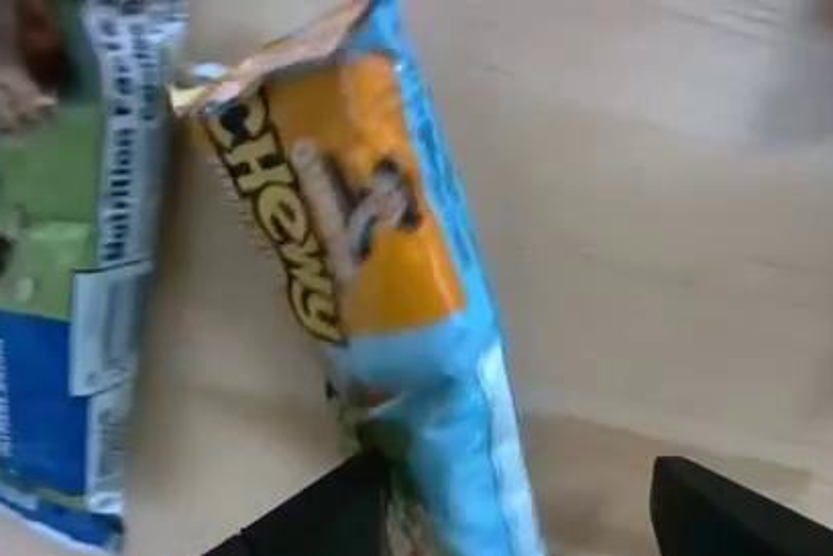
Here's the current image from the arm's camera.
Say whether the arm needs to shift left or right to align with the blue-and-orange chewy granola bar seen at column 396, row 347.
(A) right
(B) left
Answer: (B)
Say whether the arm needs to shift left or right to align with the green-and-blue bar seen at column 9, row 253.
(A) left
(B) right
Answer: (A)
